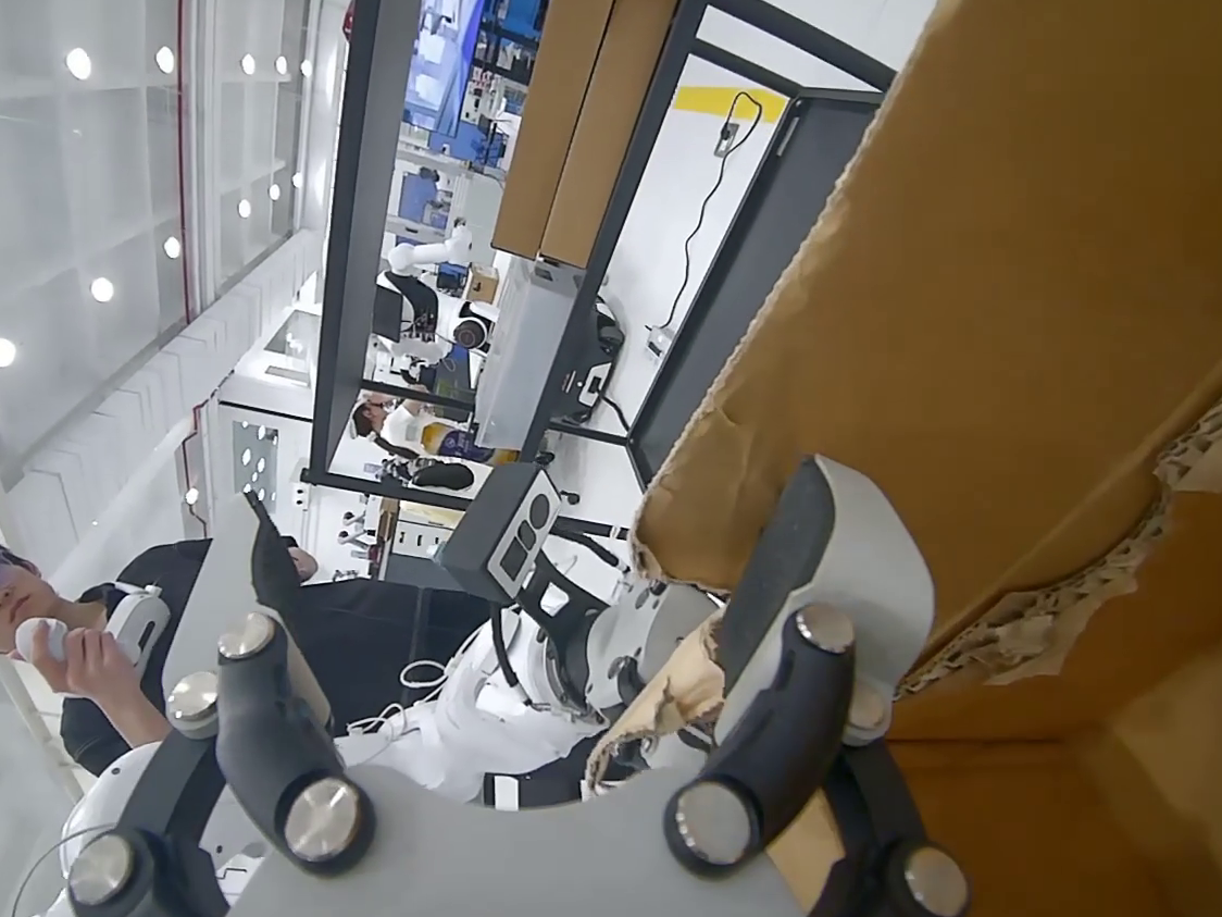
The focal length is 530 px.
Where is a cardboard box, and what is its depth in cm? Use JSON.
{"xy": [578, 10], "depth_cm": 54.1}
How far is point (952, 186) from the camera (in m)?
0.091
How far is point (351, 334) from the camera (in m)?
0.767
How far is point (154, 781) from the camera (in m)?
0.068
